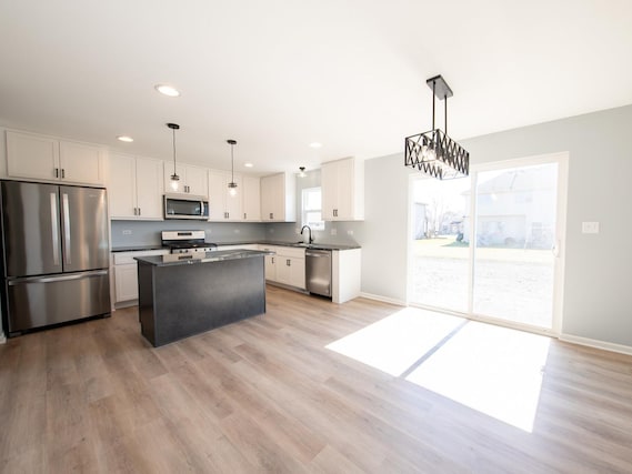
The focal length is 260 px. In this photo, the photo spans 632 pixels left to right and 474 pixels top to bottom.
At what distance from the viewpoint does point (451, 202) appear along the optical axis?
12.0 feet

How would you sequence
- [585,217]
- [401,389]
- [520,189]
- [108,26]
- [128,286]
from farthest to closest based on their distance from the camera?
[128,286] > [520,189] > [585,217] > [401,389] > [108,26]

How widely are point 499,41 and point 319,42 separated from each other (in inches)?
44.5

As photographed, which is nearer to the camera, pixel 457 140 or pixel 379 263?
pixel 457 140

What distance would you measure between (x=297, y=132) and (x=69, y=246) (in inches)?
127

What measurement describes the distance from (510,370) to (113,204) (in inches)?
216

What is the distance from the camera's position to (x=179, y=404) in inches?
75.9

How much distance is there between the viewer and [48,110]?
8.83ft

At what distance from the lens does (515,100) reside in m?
2.28

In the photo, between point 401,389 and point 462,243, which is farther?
point 462,243

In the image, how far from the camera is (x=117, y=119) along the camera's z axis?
2.88 meters

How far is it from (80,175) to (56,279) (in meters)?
1.38

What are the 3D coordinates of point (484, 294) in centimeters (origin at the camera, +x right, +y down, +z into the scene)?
(231, 79, 337)

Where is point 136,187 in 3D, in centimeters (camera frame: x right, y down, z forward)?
(-290, -81, 433)

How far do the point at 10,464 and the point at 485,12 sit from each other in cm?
356

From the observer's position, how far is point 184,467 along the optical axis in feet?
4.67

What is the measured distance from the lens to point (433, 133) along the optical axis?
6.24 ft

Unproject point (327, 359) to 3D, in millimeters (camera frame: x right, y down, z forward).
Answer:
(120, 1193, 2497)

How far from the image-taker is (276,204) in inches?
227

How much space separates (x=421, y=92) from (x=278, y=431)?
2.80 metres

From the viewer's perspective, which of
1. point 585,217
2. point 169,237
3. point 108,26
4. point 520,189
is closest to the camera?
point 108,26

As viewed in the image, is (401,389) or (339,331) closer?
(401,389)

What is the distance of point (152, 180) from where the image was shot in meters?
4.49
